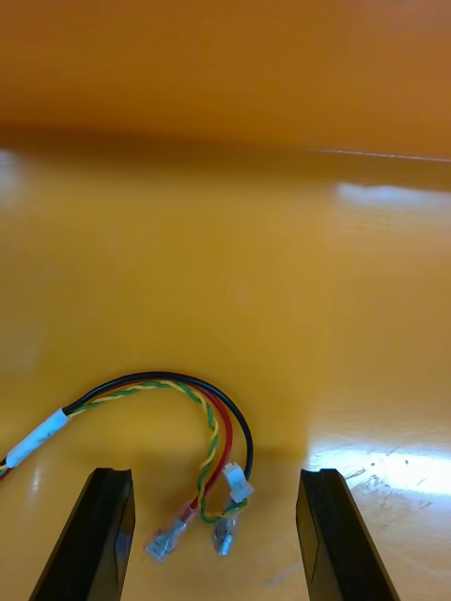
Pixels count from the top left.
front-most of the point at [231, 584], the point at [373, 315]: The point at [373, 315].
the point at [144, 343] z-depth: 4.1 inches.
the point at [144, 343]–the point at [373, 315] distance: 2.6 inches.
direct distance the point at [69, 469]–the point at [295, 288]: 3.4 inches.
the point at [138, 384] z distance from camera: 4.2 inches.
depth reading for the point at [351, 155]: 3.7 inches.
